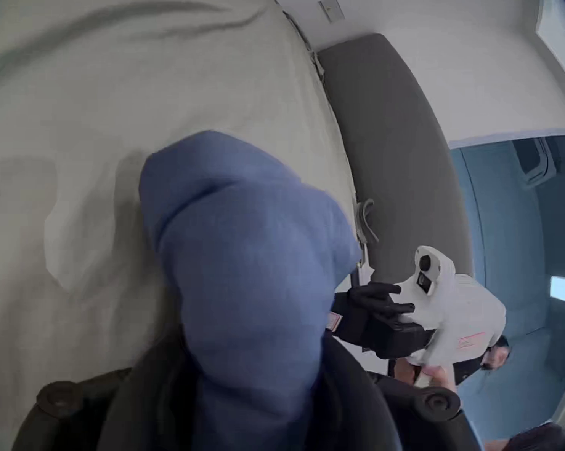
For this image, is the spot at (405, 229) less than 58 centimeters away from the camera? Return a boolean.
false
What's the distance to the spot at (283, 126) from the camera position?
I'd say 26.2 centimeters.
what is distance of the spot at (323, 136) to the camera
Approximately 51.8 centimeters.
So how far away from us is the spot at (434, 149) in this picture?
77.8 centimeters, roughly.
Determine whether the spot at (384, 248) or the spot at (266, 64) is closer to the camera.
The spot at (266, 64) is in front.
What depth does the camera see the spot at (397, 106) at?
The camera is 86.1 centimeters from the spot at (397, 106).
